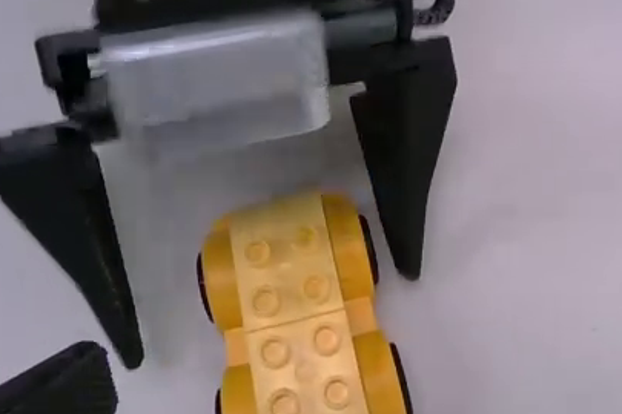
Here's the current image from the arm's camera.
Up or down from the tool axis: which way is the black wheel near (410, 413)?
It's down in the gripper's frame.
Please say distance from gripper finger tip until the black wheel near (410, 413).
My estimate: 11.5 cm.
